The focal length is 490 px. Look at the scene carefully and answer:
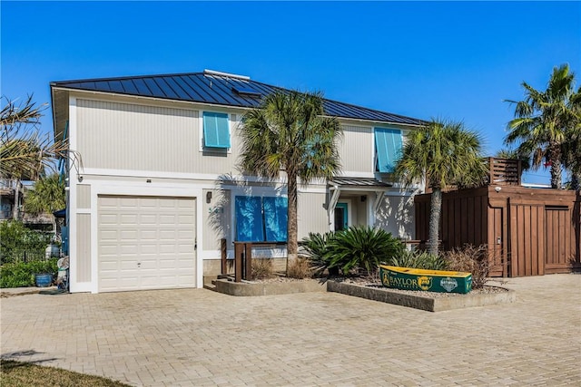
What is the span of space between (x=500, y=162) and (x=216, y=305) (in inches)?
391

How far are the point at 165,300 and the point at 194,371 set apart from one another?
20.1 ft

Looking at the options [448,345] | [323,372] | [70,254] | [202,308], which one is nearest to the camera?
[323,372]

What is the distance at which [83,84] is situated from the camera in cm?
1334

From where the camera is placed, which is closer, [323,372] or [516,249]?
[323,372]

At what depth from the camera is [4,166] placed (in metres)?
4.19

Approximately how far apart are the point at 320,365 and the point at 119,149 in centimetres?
943

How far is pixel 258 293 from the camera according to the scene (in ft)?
39.4

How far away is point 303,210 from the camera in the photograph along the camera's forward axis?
15406 mm

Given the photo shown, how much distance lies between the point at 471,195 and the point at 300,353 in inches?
413

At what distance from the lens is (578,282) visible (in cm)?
1364

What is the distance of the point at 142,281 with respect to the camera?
13477 millimetres

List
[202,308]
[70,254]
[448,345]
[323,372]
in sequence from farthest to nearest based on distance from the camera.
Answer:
[70,254], [202,308], [448,345], [323,372]

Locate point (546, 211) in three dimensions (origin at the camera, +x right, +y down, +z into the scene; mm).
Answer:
(8138, 578, 15625)

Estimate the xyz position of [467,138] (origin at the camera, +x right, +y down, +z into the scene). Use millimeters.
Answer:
(5120, -1598, 14156)

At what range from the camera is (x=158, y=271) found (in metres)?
13.7

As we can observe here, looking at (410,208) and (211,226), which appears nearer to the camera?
(211,226)

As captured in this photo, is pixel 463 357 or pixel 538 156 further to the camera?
pixel 538 156

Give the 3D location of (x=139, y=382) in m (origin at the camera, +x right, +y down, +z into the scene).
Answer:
(-1.67, 2.09, 5.41)

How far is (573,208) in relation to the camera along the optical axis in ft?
52.5

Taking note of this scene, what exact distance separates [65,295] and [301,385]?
9289 mm

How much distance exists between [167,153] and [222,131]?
5.61ft

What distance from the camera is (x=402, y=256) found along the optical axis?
12156 mm
